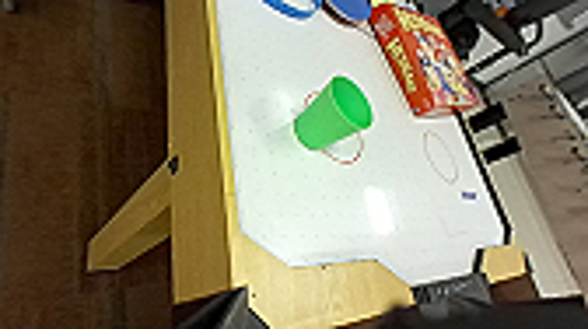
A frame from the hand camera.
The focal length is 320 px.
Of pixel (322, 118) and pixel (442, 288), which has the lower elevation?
pixel (442, 288)
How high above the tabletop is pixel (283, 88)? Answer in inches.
0.0 inches
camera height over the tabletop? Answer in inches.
11.3 inches
